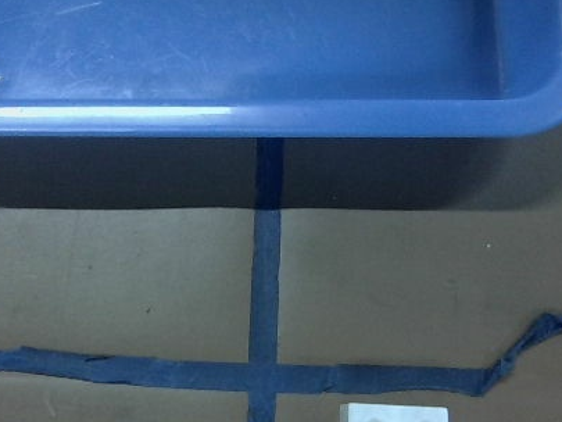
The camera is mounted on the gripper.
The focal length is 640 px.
Measure how far the surface at (369, 86) and the surface at (343, 236) are from each other.

2.5 inches

Compare the surface at (369, 86) with the surface at (544, 99): which one is closer to the camera?

The surface at (544, 99)

Estimate how far from the lens the surface at (483, 190) is.

9.8 inches

how far apart the surface at (483, 190) and the surface at (453, 2)

3.3 inches

